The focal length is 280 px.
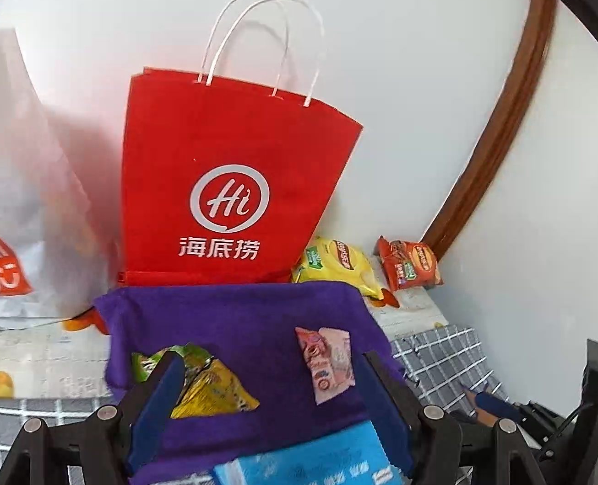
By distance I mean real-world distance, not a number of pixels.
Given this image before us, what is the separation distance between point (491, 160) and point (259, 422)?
720mm

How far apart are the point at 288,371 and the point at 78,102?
421 mm

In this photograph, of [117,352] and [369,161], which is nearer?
[117,352]

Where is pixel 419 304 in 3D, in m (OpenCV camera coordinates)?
(0.265, 0.126, 0.566)

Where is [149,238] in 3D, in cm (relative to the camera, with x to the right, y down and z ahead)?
(-16.1, -0.8, 27.5)

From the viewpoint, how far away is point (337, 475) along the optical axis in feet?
0.59

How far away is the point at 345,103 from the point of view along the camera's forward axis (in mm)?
394

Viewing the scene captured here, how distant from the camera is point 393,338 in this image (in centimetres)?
43.6

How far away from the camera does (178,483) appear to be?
0.17 metres

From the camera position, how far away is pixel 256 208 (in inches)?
12.08

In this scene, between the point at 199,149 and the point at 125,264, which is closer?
the point at 199,149

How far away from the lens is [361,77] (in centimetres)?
37.0

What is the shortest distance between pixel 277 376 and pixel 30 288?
0.967 ft

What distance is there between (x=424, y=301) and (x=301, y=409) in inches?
16.70

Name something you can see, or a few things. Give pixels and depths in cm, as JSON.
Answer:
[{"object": "purple cloth", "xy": [238, 322], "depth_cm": 34.7}, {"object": "yellow snack packet", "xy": [206, 386], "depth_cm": 22.0}, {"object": "red paper bag", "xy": [229, 184], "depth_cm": 27.5}, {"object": "blue tissue pack", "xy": [307, 482], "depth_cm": 16.9}]

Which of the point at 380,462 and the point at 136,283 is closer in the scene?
the point at 380,462

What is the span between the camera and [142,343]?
25.8 centimetres

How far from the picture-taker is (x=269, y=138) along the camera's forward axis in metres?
0.26
